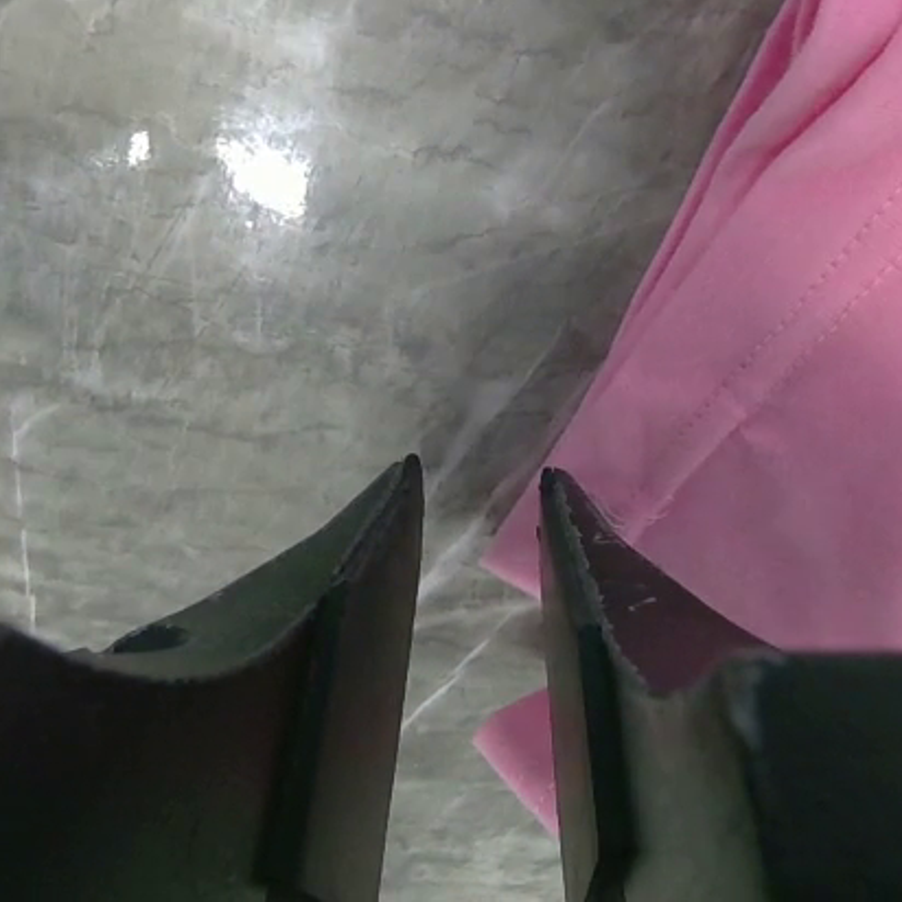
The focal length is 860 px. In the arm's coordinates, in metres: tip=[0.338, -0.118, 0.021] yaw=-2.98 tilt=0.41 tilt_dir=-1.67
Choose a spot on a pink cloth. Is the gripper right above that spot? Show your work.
Pink cloth: pixel (898, 410)
Going straight down, the gripper lands at: (475, 451)
Gap right in the image ≈ 0.063 m
Gap up in the image ≈ 0.020 m
Image right, in the arm's axes = (cos(yaw), sin(yaw)) = (cos(-2.98), sin(-2.98)) = (-0.987, -0.161)
Image up, in the arm's axes = (-sin(yaw), cos(yaw)) = (0.161, -0.987)
Move = gap right × image right + gap up × image up = 0.063 × (-0.987, -0.161) + 0.020 × (0.161, -0.987) = (-0.059, -0.030) m
Target = tip + move = (0.338, -0.118) + (-0.059, -0.030) = (0.279, -0.148) m
Length of the move = √((-0.059)² + (-0.030)²) = 0.066 m
Lined up (within 0.02 m)? 0.066 ≥ 0.02, so no
